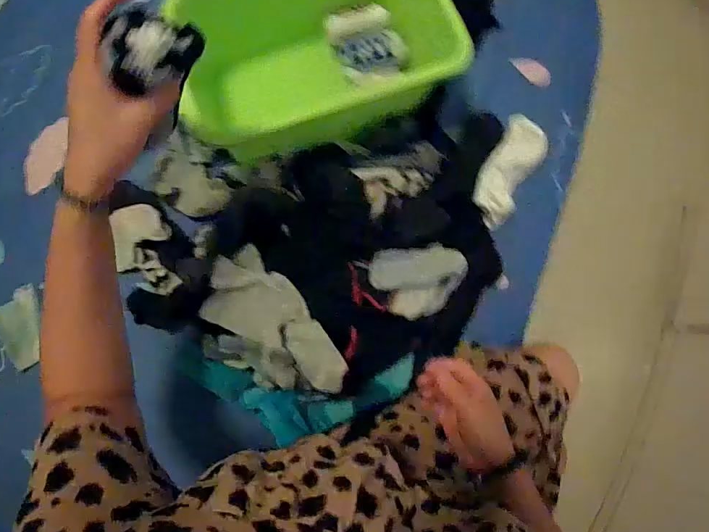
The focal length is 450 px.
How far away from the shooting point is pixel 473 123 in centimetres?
63.3

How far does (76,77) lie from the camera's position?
0.802 feet

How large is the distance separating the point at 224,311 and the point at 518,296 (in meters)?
0.406

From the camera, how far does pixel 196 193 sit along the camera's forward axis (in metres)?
0.597

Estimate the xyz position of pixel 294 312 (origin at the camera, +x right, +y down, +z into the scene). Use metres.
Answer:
(-0.069, 0.053, 0.508)

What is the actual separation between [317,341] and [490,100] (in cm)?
44.9

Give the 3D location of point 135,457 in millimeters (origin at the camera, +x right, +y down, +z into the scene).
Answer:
(-165, 148, 287)

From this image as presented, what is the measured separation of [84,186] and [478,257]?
1.605 ft

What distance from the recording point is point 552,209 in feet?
2.112

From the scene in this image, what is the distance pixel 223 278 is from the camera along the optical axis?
49.2 centimetres

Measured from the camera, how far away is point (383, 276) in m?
0.523

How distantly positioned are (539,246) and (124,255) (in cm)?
60.2

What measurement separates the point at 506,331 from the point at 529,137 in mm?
286

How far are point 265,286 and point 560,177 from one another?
0.480 meters

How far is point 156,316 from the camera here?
577 mm

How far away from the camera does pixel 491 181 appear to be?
0.590 meters

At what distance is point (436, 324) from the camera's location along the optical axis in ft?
1.815

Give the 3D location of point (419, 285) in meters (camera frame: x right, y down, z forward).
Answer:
(0.077, 0.023, 0.529)
